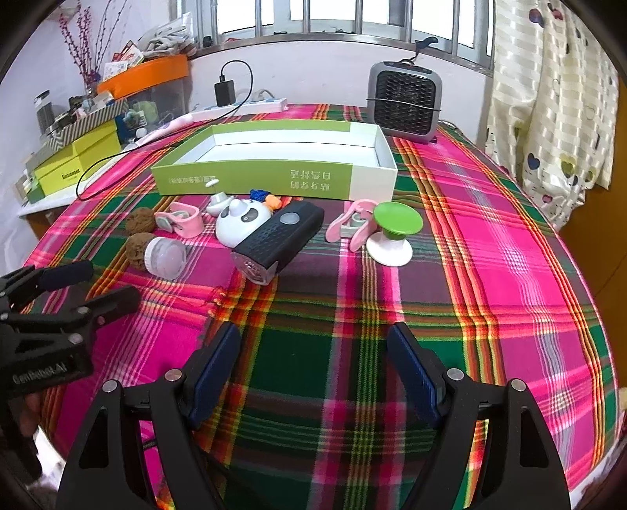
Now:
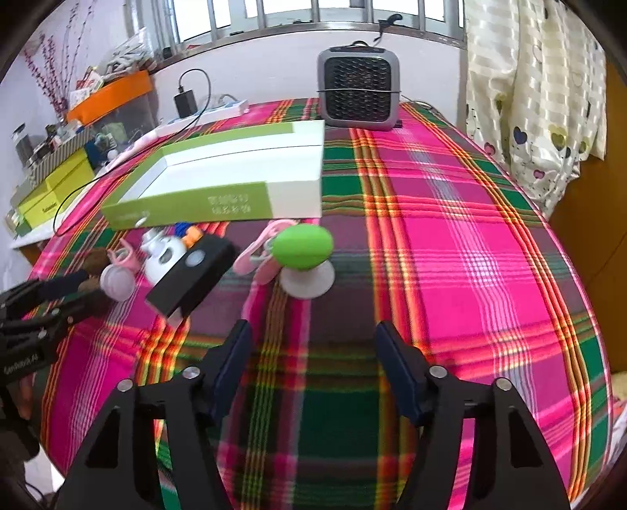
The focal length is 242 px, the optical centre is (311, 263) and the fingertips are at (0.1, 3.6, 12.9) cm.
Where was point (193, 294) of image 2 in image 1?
[289, 251]
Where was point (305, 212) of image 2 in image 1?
[380, 196]
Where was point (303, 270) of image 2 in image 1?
[393, 241]
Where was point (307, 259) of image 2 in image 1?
[406, 228]
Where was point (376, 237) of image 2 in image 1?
[436, 226]
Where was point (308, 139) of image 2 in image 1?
[362, 140]
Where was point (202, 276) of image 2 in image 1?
[299, 235]
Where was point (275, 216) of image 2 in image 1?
[350, 198]
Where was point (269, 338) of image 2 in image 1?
[368, 297]
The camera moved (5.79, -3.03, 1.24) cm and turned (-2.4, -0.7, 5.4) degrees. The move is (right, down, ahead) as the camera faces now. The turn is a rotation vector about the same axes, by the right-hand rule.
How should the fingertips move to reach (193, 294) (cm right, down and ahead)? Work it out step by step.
Same point in image 1: (289, 251)
Lens distortion: too large to triangulate
Depth ~ 13.0 cm
Right of the camera ~ -7.0 cm
Down from the camera ~ 1.8 cm
From the fingertips = (right, down, depth) - fingertips = (-7.0, 1.8, 13.0) - (0.1, 3.6, 12.9) = (-7.1, -1.8, 0.1) cm
Between the fingers? no
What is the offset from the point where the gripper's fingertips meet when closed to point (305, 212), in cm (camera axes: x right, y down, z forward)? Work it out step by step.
Same point in image 1: (380, 196)
Lens distortion: small
Without the rotation = (380, 196) rotated by (2.4, 0.7, -5.4) degrees = (377, 178)
Shift in x = 377 - 305 = 72 px
Pixels from centre = 377 - 311 = 66 px
Depth = (focal length * move right - pixels from centre * move ahead) / shift = (242 * 5.79 - 66 * 1.24) / 72 = (1401.18 - 81.84) / 72 = 1319.34 / 72 = 18.3 cm
Right of the camera = (x - centre x) * depth / focal length = (305 - 311) * 18.3 / 242 = -0.5 cm
Down from the camera = (y - centre y) * depth / focal length = (212 - 263) * 18.3 / 242 = -3.9 cm
From the fingertips = (right, down, depth) - fingertips = (-0.5, -3.9, 18.3) - (0.1, 3.6, 12.9) = (-0.6, -7.5, 5.4) cm
Between the fingers? no
